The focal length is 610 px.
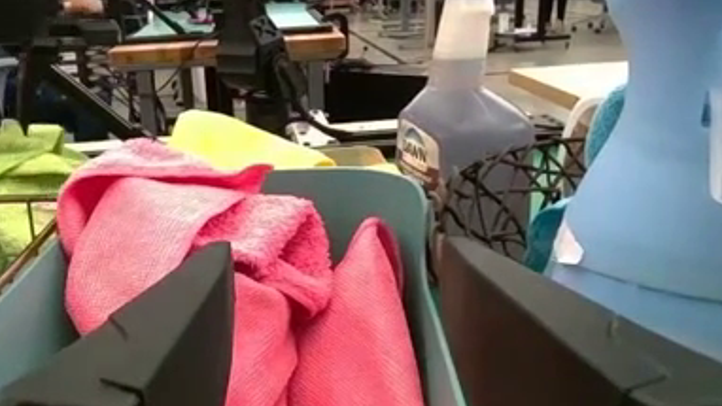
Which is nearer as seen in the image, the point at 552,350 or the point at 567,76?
the point at 552,350

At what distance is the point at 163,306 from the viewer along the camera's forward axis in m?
0.08

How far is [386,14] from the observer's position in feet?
17.69

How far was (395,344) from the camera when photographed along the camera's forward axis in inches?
11.86

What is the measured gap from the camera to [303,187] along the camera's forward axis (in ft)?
1.22

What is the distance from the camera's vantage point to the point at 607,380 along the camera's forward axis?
6.5 centimetres

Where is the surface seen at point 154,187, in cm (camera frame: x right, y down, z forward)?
(-10.3, -0.7, 29.6)

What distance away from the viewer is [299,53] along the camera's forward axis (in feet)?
6.85

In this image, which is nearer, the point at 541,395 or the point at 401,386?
the point at 541,395

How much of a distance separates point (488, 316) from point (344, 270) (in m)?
0.24

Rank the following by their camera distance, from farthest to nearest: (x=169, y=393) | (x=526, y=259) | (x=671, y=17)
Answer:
(x=526, y=259), (x=671, y=17), (x=169, y=393)

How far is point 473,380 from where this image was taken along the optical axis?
0.10 meters

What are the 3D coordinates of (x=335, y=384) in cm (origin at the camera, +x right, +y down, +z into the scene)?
(-1.3, 8.7, 30.0)

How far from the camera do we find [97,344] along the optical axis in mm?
66

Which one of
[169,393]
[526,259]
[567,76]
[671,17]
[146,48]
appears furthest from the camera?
[146,48]

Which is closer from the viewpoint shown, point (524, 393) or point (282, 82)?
point (524, 393)

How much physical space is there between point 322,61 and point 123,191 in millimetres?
1969

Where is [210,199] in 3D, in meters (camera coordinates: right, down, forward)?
(-0.075, -0.002, 0.300)

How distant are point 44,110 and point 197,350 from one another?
0.54m

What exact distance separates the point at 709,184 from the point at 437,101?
360mm

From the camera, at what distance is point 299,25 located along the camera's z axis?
2270 millimetres

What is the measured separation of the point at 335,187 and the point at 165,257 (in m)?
0.14

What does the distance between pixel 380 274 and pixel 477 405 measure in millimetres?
229
